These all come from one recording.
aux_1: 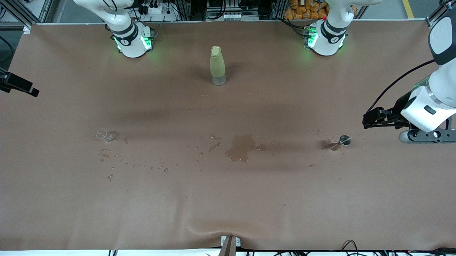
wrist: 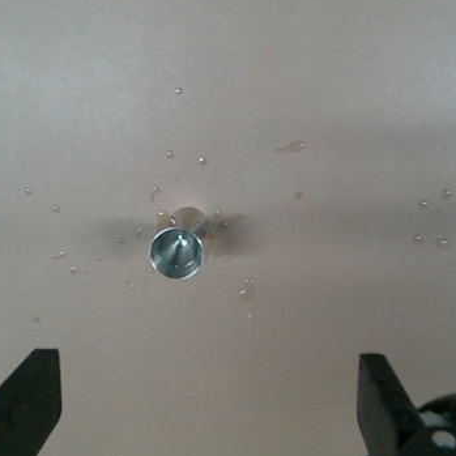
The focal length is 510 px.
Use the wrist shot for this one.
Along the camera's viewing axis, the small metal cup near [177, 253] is 46 centimetres out.
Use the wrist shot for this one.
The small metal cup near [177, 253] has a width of 5 centimetres.
